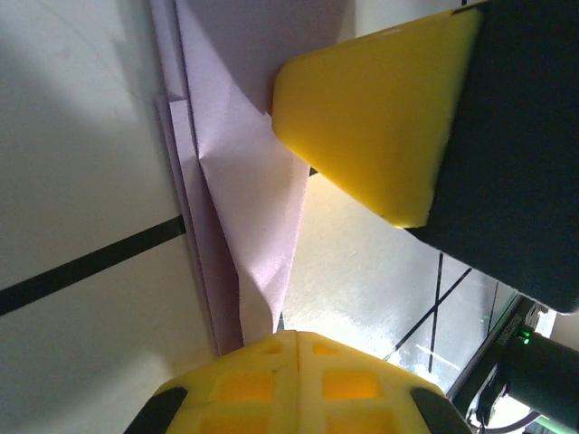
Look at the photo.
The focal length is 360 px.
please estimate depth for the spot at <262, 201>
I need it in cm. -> Estimated at 8.2 cm.
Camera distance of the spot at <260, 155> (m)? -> 0.078 m.
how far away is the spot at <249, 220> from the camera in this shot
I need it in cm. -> Its depth is about 8.0 cm.
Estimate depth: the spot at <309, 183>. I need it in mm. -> 93 mm from the camera.
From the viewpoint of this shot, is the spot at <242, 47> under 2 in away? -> No
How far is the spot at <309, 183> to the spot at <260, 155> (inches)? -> approx 0.8 in
